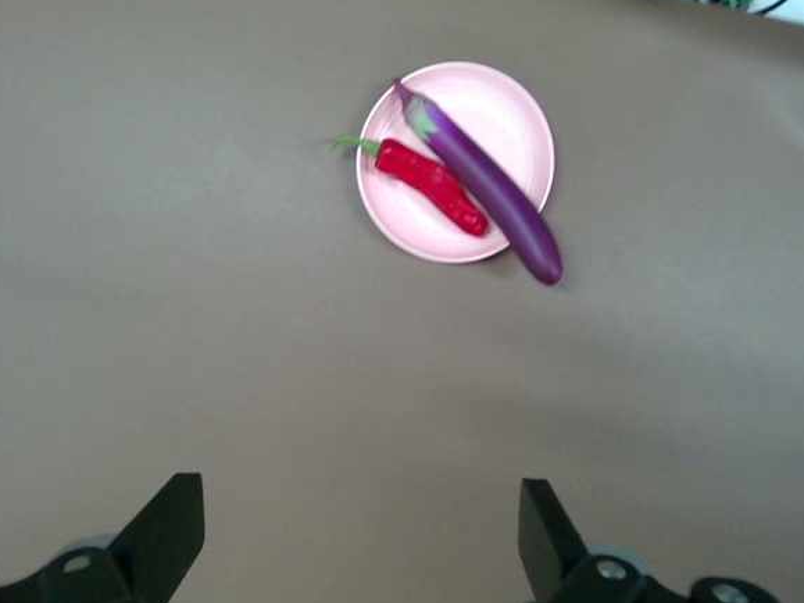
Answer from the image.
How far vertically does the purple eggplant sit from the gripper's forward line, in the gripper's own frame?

Approximately 14.8 cm up.

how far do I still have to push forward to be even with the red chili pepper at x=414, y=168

Looks like 38.5 cm.

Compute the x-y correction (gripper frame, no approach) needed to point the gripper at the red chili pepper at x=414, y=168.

The gripper should go 2.8 cm right and 16.5 cm up.

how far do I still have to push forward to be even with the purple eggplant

The purple eggplant: 36.3 cm.

